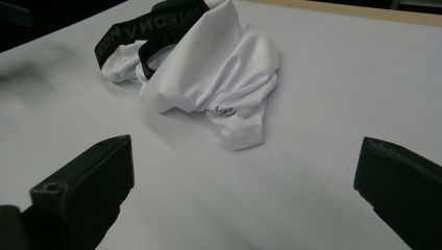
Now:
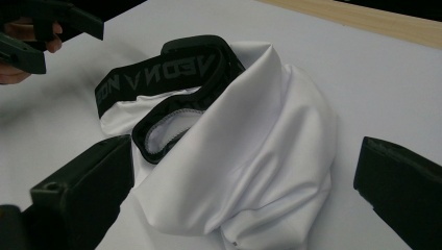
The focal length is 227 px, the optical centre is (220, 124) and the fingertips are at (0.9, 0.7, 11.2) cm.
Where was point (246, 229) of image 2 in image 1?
[223, 100]
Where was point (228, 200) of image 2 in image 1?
[210, 85]
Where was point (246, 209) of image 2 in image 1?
[222, 91]
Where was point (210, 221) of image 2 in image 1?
[198, 97]
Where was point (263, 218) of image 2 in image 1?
[234, 93]
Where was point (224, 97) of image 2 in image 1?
[201, 21]
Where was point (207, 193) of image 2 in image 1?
[196, 80]
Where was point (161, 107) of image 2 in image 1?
[156, 39]
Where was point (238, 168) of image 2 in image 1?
[214, 70]
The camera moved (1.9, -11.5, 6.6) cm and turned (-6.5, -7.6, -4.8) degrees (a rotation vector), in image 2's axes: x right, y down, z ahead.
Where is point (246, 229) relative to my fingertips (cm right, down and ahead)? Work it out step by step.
In image 1: (223, 100)
Lens distortion: small
Without the rotation = (223, 100) rotated by (6.5, 7.6, 4.8) degrees = (257, 75)
Disparity in y = 75 - 229 = -154 px
Pixels from centre = 75 - 124 = -49 px
Depth = (focal length · move down - pixels from centre · move ahead) / disparity = (227 · (-11.5) - (-49) · 6.6) / (-154) = (-2610.5 - (-323.4)) / (-154) = -2287.1 / (-154) = 14.9 cm
Right of the camera = (x - centre x) · depth / focal length = (246 - 220) · 14.9 / 227 = 1.7 cm
Down from the camera = (y - centre y) · depth / focal length = (229 - 124) · 14.9 / 227 = 6.9 cm
From the fingertips = (right, down, depth) - fingertips = (1.7, 6.9, 14.9) - (0.9, 0.7, 11.2) = (0.8, 6.2, 3.7) cm
Between the fingers? no
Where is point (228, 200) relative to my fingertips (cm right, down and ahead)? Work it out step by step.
In image 1: (210, 85)
Lens distortion: small
Without the rotation = (210, 85) rotated by (6.5, 7.6, 4.8) degrees = (245, 58)
Disparity in y = 58 - 200 = -142 px
Pixels from centre = 58 - 124 = -66 px
Depth = (focal length · move down - pixels from centre · move ahead) / disparity = (227 · (-11.5) - (-66) · 6.6) / (-142) = (-2610.5 - (-435.6)) / (-142) = -2174.9 / (-142) = 15.3 cm
Right of the camera = (x - centre x) · depth / focal length = (228 - 220) · 15.3 / 227 = 0.5 cm
Down from the camera = (y - centre y) · depth / focal length = (200 - 124) · 15.3 / 227 = 5.1 cm
From the fingertips = (right, down, depth) - fingertips = (0.5, 5.1, 15.3) - (0.9, 0.7, 11.2) = (-0.4, 4.4, 4.1) cm
Between the fingers? no
